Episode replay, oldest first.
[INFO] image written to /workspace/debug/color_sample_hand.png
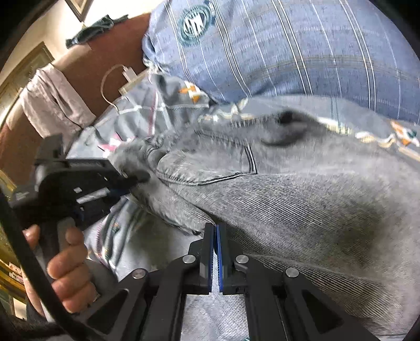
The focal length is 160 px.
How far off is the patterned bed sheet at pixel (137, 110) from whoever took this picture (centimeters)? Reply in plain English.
Roughly 37.1 centimeters.
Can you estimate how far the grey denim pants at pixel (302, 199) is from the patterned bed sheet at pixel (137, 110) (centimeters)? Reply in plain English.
Roughly 43.3 centimeters.
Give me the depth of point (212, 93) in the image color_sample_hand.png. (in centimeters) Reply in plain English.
It's about 41.4 centimeters away.
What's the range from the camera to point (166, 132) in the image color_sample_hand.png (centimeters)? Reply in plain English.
Its depth is about 30.1 centimeters.
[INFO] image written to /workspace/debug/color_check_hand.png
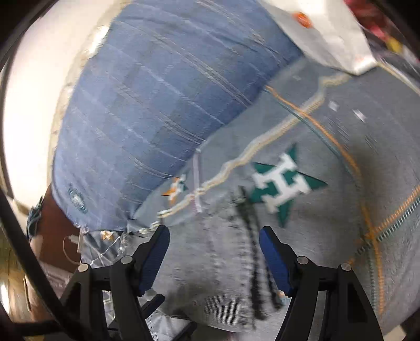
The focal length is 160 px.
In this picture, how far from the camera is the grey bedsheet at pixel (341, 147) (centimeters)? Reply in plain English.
Approximately 13.4 centimeters.
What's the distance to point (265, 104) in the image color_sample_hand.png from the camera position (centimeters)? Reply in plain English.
30.4 centimeters.
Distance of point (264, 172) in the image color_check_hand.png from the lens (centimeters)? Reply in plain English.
Somewhere near 20.4 centimeters.
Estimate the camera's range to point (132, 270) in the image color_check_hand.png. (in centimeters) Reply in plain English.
Roughly 6.6 centimeters from the viewpoint.
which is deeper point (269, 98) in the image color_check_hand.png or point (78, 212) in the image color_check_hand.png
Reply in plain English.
I think point (78, 212) in the image color_check_hand.png.
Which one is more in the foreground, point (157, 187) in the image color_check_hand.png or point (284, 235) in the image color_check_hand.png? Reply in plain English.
It looks like point (284, 235) in the image color_check_hand.png is nearer.
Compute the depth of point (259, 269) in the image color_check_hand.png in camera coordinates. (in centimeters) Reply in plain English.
16.1 centimeters, roughly.
